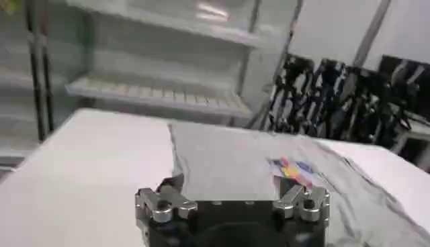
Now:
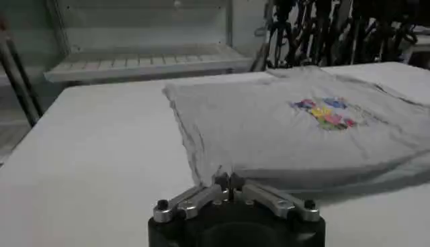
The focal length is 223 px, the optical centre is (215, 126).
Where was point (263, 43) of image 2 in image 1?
[267, 100]
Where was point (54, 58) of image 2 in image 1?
[77, 72]
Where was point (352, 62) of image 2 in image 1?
[348, 134]
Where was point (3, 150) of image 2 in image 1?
[4, 143]
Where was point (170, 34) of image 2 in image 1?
[186, 72]
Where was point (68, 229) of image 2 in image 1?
out of view
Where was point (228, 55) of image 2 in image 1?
[234, 103]
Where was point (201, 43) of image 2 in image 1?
[213, 86]
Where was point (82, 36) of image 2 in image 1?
[109, 58]
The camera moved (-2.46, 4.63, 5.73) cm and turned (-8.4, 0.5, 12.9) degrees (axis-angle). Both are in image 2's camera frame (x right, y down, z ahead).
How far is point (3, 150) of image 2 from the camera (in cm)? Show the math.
Same point in image 1: (4, 143)
Lens distortion: small
With the camera's turn undone = (4, 143) rotated by (8.4, -0.5, -12.9) degrees = (9, 157)
Disparity in y = 157 − 150 = 7 px, too small to triangulate
Depth by eye ≈ 104.6 cm
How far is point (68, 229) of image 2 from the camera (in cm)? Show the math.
Same point in image 1: out of view, so can't triangulate
Depth by eye ≈ 23.9 cm
